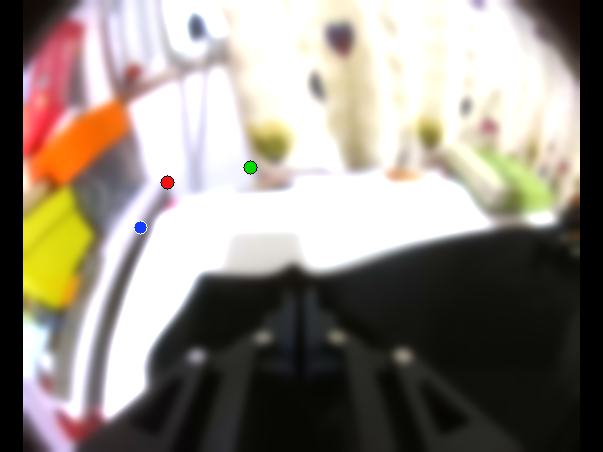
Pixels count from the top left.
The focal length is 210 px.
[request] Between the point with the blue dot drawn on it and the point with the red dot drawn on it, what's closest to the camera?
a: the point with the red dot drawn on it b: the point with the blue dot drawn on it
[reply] b: the point with the blue dot drawn on it
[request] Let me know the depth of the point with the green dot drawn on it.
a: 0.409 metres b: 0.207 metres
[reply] a: 0.409 metres
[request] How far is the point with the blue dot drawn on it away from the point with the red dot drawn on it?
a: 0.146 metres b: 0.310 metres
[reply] a: 0.146 metres
